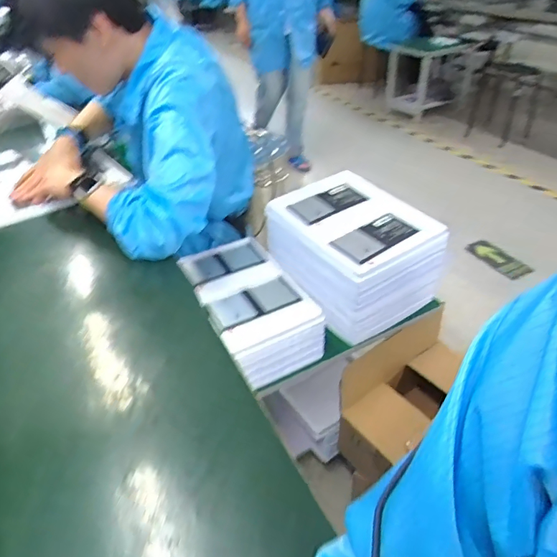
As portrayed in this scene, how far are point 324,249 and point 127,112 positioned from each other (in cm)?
48.8

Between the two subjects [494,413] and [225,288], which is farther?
[225,288]

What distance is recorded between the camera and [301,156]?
8.736 ft

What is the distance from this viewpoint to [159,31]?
849 millimetres

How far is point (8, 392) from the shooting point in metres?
0.57

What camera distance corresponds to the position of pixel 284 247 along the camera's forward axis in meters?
0.94

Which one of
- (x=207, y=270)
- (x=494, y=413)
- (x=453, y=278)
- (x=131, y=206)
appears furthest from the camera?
(x=453, y=278)

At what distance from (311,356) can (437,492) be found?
0.60 metres

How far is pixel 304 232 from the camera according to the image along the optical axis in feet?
2.99

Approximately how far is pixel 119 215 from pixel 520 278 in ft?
5.46

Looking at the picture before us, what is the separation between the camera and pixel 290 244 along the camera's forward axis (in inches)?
36.44

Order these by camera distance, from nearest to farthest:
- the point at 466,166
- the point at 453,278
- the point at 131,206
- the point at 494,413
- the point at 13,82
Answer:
the point at 494,413
the point at 131,206
the point at 13,82
the point at 453,278
the point at 466,166

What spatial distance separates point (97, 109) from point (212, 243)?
45.9cm

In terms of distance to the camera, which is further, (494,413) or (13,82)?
(13,82)

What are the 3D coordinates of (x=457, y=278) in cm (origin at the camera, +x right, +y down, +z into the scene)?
(74.1, 0.1, 179.5)

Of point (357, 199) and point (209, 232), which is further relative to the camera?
point (209, 232)

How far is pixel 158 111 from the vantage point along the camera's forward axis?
2.667ft

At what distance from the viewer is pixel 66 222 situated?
921 millimetres

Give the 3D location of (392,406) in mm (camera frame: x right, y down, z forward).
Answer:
(257, 287, 973)

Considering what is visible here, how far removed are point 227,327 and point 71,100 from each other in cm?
126.7

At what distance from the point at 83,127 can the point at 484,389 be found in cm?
113.2

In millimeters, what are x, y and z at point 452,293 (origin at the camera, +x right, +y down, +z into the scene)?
(697, 62, 1737)

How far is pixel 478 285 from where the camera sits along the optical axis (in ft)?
5.83
